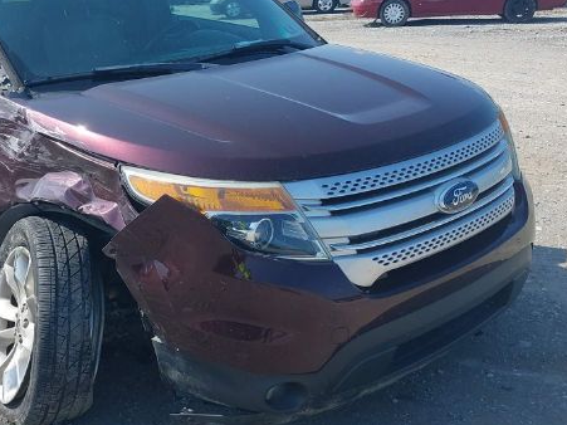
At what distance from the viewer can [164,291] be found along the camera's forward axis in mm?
3076

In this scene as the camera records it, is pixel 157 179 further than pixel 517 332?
No

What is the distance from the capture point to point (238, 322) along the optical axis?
3.05 meters

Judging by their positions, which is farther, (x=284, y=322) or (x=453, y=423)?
(x=453, y=423)

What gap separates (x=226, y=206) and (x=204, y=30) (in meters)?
1.66

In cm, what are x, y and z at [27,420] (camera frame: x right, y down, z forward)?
(-99, 81, 347)

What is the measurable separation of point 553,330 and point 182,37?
87.9 inches

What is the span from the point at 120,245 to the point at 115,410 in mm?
978

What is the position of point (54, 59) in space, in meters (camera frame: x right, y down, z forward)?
(-0.99, -0.66, 3.85)

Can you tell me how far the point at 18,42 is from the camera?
3.84 metres

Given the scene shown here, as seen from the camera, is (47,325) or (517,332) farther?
(517,332)

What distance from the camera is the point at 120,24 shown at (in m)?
4.19

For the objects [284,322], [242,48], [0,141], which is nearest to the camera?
[284,322]

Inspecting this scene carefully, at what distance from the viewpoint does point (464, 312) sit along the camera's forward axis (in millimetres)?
3492

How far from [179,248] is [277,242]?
0.33 m

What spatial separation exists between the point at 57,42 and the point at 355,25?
19.0 meters

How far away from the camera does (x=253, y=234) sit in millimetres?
3039

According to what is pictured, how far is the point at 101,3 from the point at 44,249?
4.62ft

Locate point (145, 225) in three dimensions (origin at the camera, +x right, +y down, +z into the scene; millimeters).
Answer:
(-466, 45, 3041)

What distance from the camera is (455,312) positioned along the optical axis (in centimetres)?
344

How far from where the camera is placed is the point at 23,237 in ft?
11.5

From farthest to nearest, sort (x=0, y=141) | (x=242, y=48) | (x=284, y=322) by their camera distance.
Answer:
(x=242, y=48), (x=0, y=141), (x=284, y=322)

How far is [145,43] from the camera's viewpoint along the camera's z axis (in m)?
4.17
